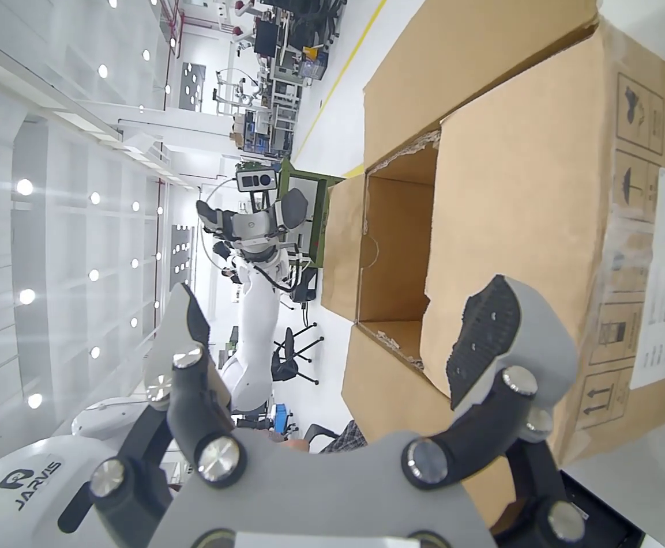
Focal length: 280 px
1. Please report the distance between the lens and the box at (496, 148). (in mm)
Approximately 178 mm.
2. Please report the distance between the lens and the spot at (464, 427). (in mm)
Approximately 62 mm.
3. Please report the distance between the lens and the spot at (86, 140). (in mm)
Approximately 4139 mm.
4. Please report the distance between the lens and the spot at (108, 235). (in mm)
Approximately 4785 mm.
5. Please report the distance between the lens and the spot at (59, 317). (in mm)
Approximately 3833 mm.
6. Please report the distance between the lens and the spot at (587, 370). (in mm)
Approximately 129 mm.
